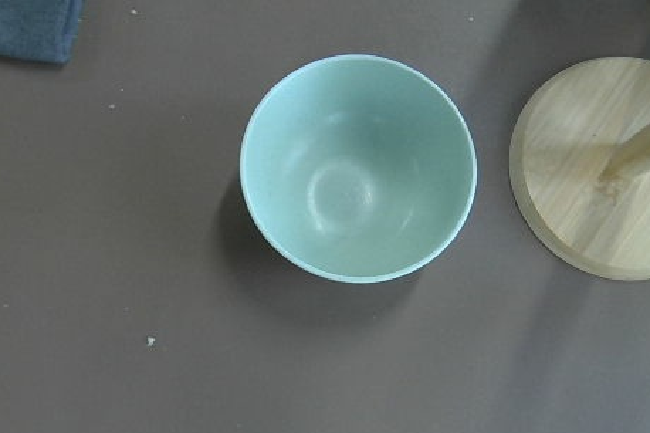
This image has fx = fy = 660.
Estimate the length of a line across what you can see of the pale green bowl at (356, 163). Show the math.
Actual size ≈ 13.3 cm
Edge pixels: (240, 168), (476, 168)
Apparent size = 476 − 240 = 236 px
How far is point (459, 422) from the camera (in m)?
0.407
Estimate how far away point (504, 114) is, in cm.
43.8
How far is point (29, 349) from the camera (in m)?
0.405
